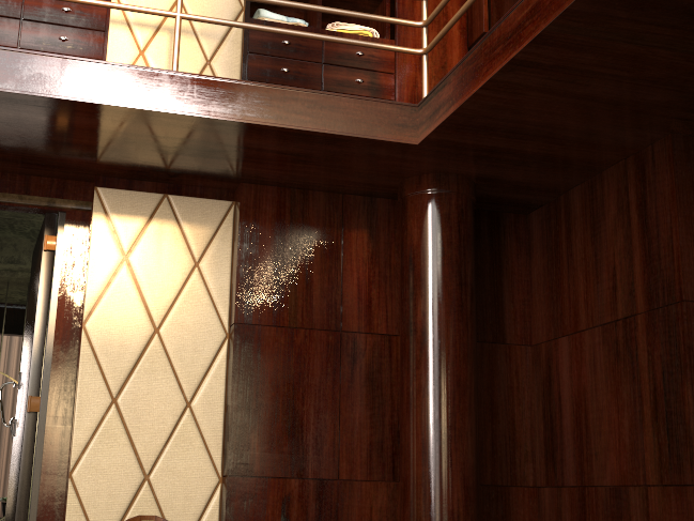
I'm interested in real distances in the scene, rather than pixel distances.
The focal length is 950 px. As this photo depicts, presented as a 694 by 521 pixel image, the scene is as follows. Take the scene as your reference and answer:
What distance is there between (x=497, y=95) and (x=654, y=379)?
1151 mm

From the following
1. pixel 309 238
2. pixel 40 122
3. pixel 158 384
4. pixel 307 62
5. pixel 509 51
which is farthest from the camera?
pixel 307 62

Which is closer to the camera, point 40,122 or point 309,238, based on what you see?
point 40,122

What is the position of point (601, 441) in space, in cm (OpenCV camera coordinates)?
(97, 69, 369)

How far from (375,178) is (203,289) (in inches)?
33.8

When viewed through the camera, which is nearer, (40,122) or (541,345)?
(40,122)

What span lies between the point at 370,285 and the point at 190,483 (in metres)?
1.11

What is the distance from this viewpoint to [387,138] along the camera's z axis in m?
3.55

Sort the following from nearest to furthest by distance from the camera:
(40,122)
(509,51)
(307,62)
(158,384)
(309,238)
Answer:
(509,51) → (40,122) → (158,384) → (309,238) → (307,62)

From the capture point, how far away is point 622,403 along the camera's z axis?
358cm

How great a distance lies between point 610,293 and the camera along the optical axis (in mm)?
3713

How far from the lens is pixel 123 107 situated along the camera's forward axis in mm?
3262

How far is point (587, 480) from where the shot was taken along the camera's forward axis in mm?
3755

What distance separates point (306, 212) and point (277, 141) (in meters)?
0.58

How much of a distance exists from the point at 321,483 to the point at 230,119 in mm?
1508

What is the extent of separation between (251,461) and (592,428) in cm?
134

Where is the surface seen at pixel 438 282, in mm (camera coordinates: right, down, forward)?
(363, 89, 3787)

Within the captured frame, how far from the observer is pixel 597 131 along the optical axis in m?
3.43

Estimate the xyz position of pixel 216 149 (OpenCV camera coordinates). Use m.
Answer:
(-0.51, -0.43, 3.65)

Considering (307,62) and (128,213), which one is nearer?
(128,213)

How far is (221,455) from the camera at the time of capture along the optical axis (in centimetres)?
383

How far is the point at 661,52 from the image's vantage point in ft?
9.33

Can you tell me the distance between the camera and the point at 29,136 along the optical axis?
3537 millimetres
